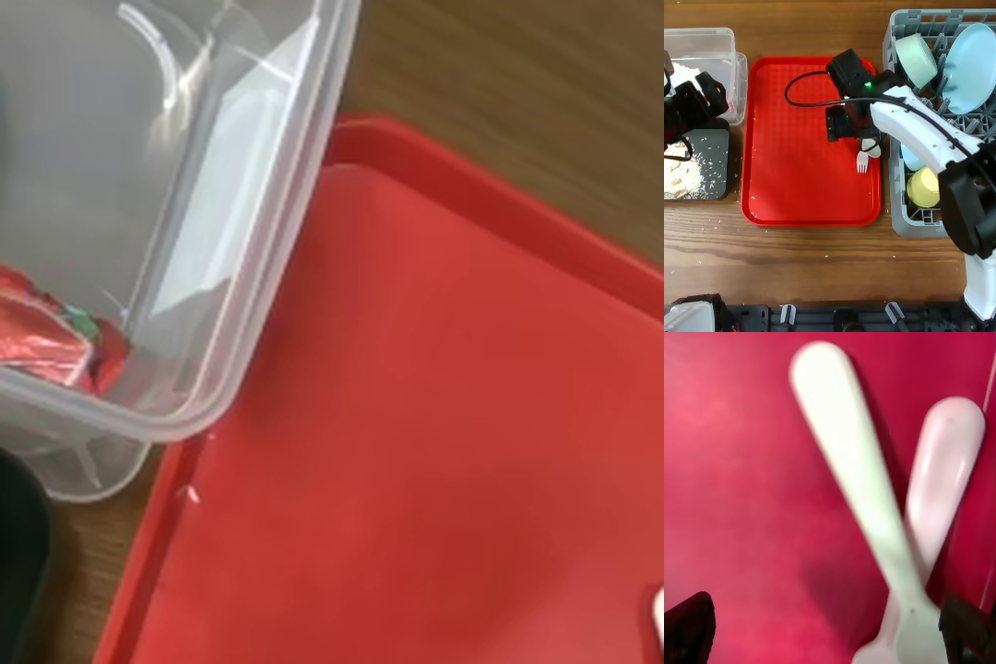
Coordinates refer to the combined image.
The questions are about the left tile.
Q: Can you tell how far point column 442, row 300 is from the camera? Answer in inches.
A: Roughly 15.5 inches
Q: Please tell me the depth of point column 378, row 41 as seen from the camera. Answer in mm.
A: Roughly 412 millimeters
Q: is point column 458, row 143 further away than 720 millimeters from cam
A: No
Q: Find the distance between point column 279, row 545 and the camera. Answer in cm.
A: Roughly 34.0 centimeters
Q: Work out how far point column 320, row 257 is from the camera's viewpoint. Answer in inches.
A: Roughly 14.7 inches
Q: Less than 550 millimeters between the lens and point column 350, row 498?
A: Yes
